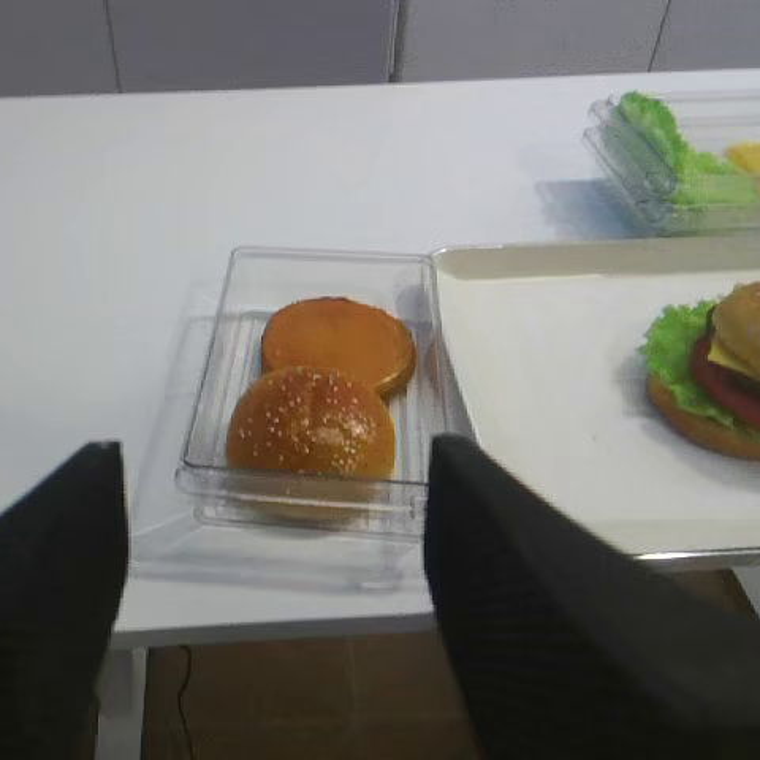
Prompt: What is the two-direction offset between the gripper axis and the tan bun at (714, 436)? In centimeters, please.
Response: right 24.4cm and down 13.2cm

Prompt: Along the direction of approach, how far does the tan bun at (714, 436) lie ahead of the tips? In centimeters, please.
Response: ~27.3cm

